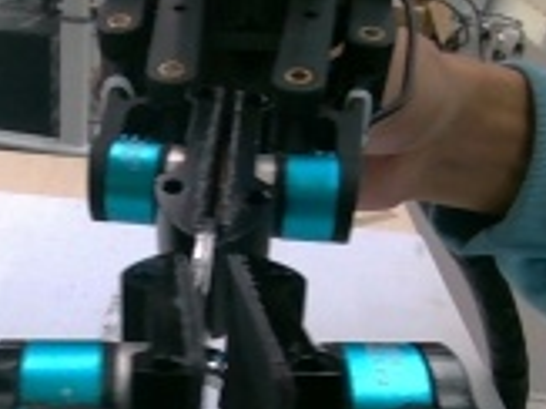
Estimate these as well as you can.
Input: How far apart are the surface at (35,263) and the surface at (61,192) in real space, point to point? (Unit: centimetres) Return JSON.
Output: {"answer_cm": 13.6}
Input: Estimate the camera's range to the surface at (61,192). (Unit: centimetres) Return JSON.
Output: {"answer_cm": 58.2}
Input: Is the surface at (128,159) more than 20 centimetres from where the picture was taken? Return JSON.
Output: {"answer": false}
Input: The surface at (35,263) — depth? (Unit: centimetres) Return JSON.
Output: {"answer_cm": 45.6}
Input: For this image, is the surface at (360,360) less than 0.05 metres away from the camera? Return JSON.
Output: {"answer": false}
